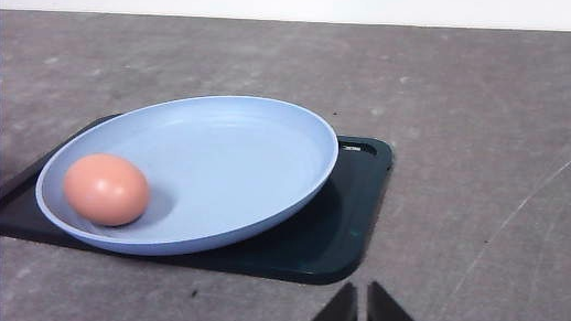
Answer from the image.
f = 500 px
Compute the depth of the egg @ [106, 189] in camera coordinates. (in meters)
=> About 0.298 m from the camera.
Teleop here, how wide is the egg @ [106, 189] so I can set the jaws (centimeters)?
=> Close to 5.2 cm.
